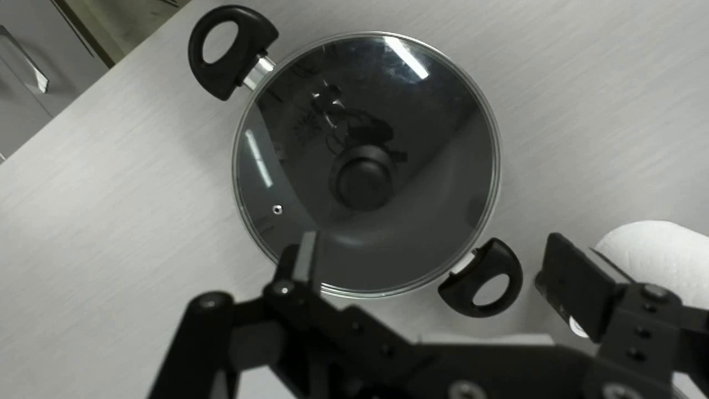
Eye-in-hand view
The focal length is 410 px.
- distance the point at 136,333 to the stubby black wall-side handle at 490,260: 485mm
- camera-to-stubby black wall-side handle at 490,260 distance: 393mm
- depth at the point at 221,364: 87mm
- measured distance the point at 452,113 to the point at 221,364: 329mm
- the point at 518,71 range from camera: 450mm
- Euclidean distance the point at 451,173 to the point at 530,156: 141mm
